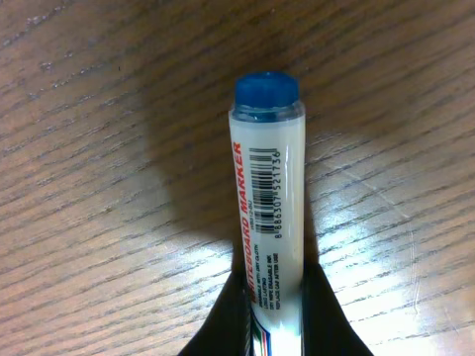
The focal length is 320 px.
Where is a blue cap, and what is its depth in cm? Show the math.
Pixel: (265, 88)
Edges: (236, 89), (298, 89)
Apparent size = 298 - 236 = 62 px
Physical size ≈ 1.3 cm
Distance = focal length × physical size / apparent size = 320 × 1.3 / 62 = 6.7 cm
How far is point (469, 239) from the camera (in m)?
0.091
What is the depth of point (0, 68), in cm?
7.2
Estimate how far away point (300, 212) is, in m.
0.078
